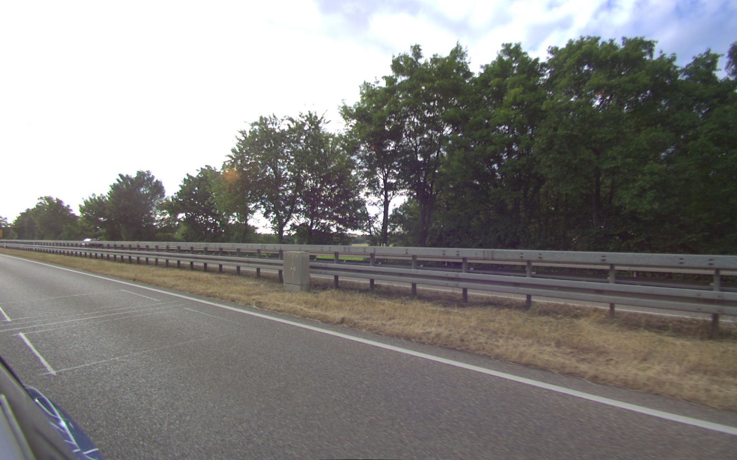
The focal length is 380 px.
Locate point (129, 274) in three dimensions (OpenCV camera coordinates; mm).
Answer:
(-9005, 1722, 14780)

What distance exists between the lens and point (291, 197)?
31.8 meters

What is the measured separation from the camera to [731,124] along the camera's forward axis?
13.9 metres

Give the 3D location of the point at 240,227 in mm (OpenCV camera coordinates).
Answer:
(-11987, -104, 37443)

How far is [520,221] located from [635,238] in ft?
17.0

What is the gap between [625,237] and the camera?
17.8m

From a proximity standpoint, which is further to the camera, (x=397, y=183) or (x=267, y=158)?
(x=267, y=158)

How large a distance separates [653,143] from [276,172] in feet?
79.0

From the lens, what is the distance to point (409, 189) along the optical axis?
23931mm

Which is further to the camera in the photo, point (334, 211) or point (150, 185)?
point (150, 185)

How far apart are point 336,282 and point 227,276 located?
15.7 ft

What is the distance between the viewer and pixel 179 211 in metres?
43.7

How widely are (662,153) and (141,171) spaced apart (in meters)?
60.4

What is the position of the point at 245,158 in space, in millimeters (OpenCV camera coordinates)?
(-9246, -5408, 30237)

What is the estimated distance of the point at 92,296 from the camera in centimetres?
956

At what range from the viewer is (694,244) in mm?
15128

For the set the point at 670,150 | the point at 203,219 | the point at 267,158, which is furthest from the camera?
the point at 203,219

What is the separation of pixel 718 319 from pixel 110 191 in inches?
2508

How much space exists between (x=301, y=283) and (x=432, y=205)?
16329 mm

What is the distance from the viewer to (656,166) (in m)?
13.9

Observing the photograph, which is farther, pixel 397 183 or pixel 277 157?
pixel 277 157

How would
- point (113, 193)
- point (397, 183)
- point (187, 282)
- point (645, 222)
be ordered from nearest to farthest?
point (187, 282)
point (645, 222)
point (397, 183)
point (113, 193)

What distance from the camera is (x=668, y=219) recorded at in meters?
16.3
